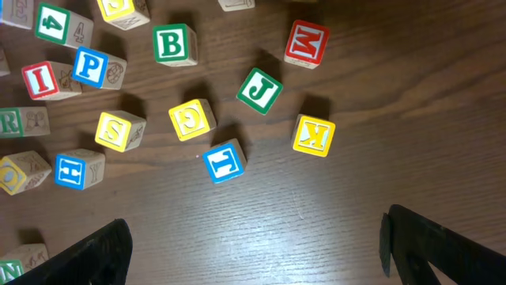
The TCP must translate sideways to align with the wooden cube at (125, 13), by 11 centimeters left.
The wooden block at (25, 169) is located 27 centimeters from the end effector's fingertips.
The forward distance from the fingertips along the approach axis to the wooden cube at (125, 13) is 17 centimeters.
